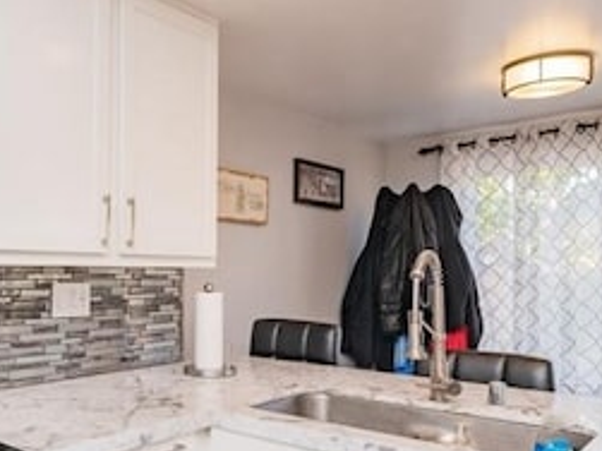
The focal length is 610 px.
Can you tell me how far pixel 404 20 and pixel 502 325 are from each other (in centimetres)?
232

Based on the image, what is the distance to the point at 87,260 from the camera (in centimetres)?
163

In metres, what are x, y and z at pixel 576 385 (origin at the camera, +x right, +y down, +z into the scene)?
(1.42, 0.91, 3.95)

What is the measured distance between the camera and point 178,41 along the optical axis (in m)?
2.02

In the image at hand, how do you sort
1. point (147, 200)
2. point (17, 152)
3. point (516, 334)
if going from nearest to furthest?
point (17, 152) < point (147, 200) < point (516, 334)

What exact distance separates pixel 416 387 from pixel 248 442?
73 cm

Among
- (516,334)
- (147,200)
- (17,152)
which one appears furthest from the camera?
(516,334)

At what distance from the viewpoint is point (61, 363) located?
1.86 meters

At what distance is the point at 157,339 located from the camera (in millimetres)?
2338

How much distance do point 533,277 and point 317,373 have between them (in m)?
2.17

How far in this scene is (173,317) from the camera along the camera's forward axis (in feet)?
8.06

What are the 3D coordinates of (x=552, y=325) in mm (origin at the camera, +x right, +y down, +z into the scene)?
(1323, 594, 4044)

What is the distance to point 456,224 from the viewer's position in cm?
423

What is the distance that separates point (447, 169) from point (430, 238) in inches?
23.5

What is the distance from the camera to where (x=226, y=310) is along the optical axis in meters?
3.08

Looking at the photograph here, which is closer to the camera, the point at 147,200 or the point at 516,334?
the point at 147,200

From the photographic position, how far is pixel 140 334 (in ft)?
7.39

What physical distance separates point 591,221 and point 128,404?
3137 mm

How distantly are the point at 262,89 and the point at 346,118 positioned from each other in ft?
2.73

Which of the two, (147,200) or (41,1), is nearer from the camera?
(41,1)

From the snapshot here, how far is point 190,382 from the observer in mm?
1975

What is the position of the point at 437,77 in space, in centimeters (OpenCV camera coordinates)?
(55, -67, 323)
